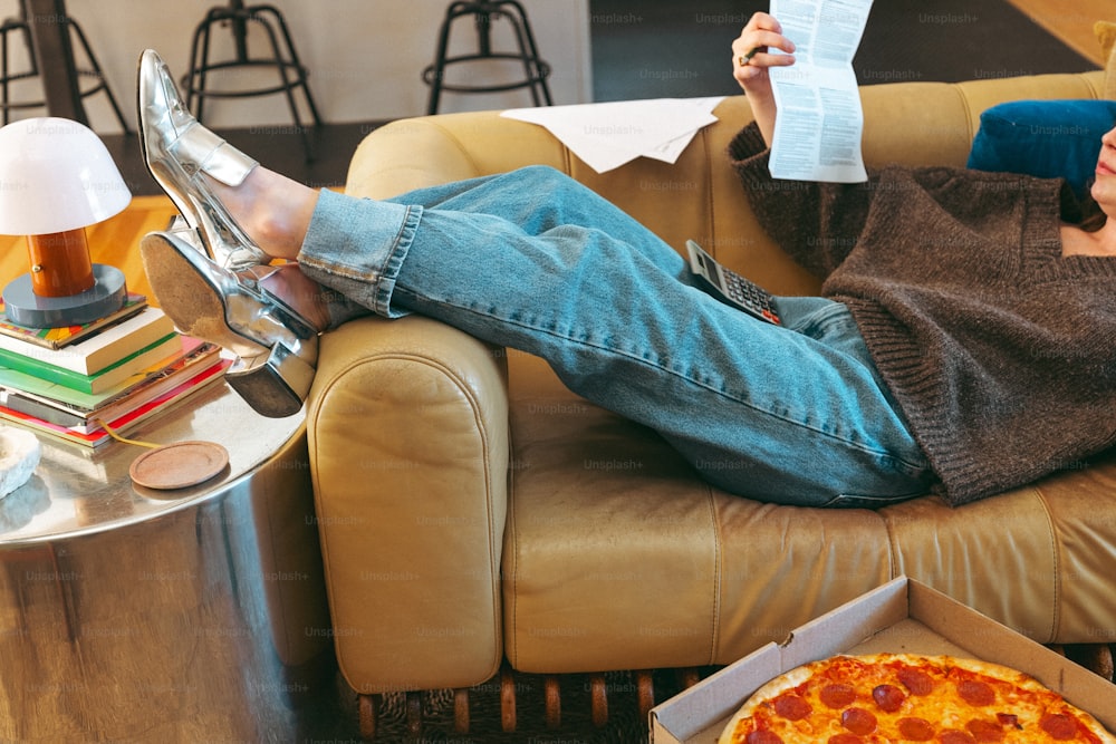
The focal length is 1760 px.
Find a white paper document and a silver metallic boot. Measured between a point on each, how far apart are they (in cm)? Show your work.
White paper document: at (624, 127), depth ≈ 245.6 cm
Silver metallic boot: at (189, 165), depth ≈ 188.7 cm
Difference in the image plane ≈ 50.3 cm
Depth difference = 245.6 - 188.7 = 56.9 cm
Distance = √(difference in the image plane² + depth difference²) = √(50.3² + 56.9²) = 75.9 cm
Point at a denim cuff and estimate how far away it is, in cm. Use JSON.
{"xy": [359, 248], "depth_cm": 184.9}
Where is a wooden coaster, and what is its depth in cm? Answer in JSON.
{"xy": [179, 465], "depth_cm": 189.3}
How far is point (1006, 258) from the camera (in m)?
2.158
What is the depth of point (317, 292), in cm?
192.4
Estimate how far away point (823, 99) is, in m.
2.325
